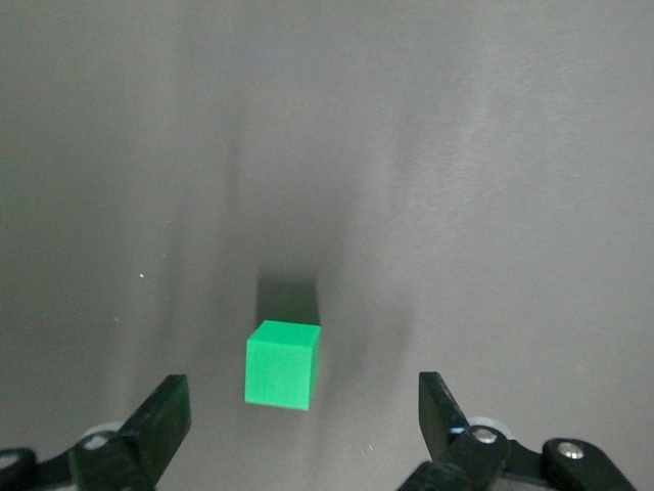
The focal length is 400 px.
sideways move needed to align with the green cube at column 282, row 348? -> 0.5 in left.
camera image wise should i go up or down to be aiming at the green cube at column 282, row 348 -> Up.
Give me the depth of the green cube at column 282, row 348. -> 7.7 in.
